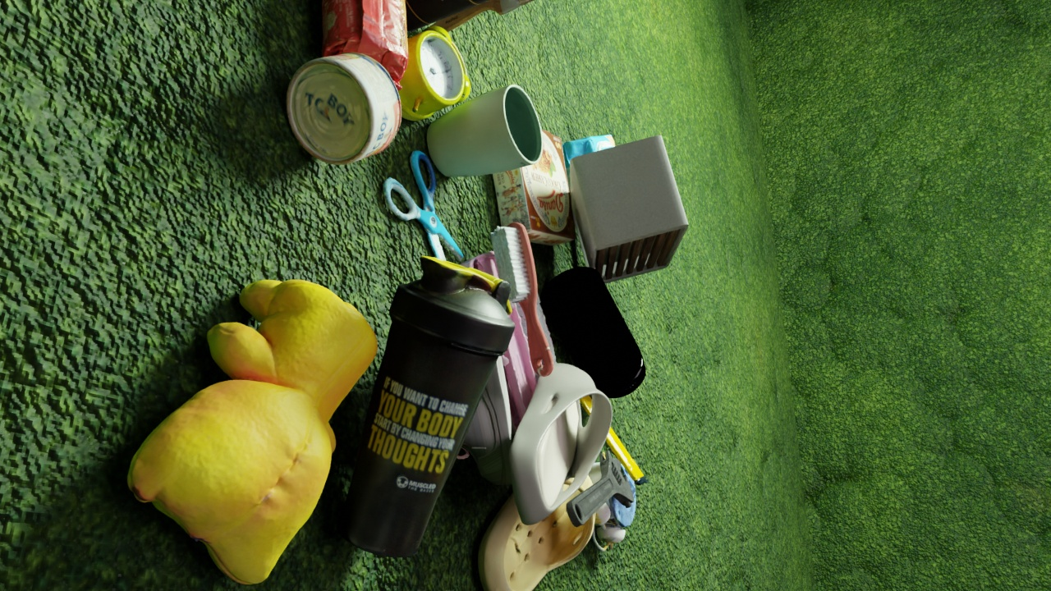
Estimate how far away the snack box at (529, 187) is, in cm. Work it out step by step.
Edges: (543, 130), (560, 244)
Physical size parallel to the image plane ~ 14.8 cm
Apparent size = sqrt((560 - 543)**2 + (244 - 130)**2) = 115 px
Focal length ~ 750 px
Depth = focal length * physical size / apparent size = 750 * 14.8 / 115 = 96.5 cm
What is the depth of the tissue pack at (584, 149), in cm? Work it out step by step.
Edges: (565, 164), (611, 135)
Physical size parallel to the image plane ~ 8.3 cm
Apparent size = sqrt((611 - 565)**2 + (164 - 135)**2) = 54 px
Depth = focal length * physical size / apparent size = 750 * 8.3 / 54 = 115.3 cm
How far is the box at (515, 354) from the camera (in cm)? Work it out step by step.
Edges: (468, 259), (519, 423)
Physical size parallel to the image plane ~ 19.8 cm
Apparent size = sqrt((519 - 468)**2 + (423 - 259)**2) = 172 px
Depth = focal length * physical size / apparent size = 750 * 19.8 / 172 = 86.3 cm
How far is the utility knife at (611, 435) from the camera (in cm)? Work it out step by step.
Edges: (583, 397), (642, 483)
Physical size parallel to the image plane ~ 13.8 cm
Apparent size = sqrt((642 - 583)**2 + (483 - 397)**2) = 104 px
Depth = focal length * physical size / apparent size = 750 * 13.8 / 104 = 99.5 cm
